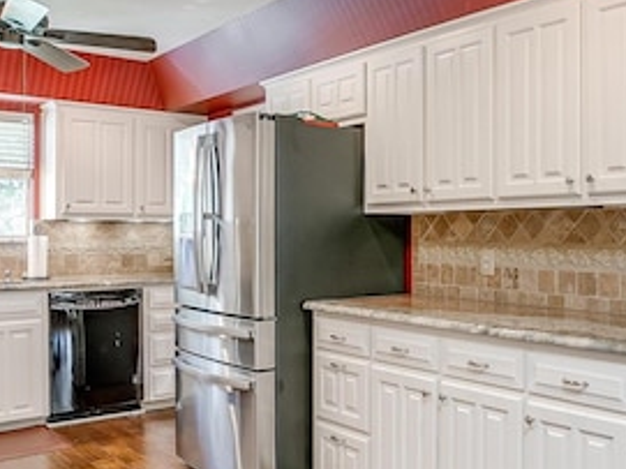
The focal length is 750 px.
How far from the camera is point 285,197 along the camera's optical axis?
3.76 metres

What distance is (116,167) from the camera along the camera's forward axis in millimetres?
6185

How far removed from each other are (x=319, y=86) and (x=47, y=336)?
272cm

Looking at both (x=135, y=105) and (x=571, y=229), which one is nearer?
(x=571, y=229)

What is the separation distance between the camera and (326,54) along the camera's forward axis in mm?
4334

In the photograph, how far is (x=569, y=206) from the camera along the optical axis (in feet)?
9.49

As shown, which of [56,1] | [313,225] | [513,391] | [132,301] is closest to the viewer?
[513,391]

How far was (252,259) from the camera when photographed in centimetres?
375

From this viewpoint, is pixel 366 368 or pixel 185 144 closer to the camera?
pixel 366 368

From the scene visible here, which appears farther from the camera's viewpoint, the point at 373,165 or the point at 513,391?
the point at 373,165

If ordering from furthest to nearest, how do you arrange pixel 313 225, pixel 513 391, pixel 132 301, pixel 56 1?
pixel 132 301 > pixel 56 1 > pixel 313 225 > pixel 513 391

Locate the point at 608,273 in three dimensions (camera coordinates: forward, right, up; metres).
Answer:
(3.04, 1.26, -0.17)

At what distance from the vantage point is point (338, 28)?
414 cm

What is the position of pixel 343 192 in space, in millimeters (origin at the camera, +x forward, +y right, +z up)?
(3981, 173, 220)

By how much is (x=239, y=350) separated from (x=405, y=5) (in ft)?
6.25

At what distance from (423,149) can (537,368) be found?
1.37 meters

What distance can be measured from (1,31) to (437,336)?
278cm

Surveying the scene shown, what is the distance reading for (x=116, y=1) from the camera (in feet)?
15.3

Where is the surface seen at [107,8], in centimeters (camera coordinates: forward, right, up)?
(481, -122, 138)

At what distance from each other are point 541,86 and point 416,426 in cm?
152

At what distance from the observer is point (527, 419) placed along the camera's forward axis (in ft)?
8.56

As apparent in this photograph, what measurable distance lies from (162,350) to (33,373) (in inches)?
35.3

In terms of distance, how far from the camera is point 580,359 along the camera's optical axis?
2.42 meters
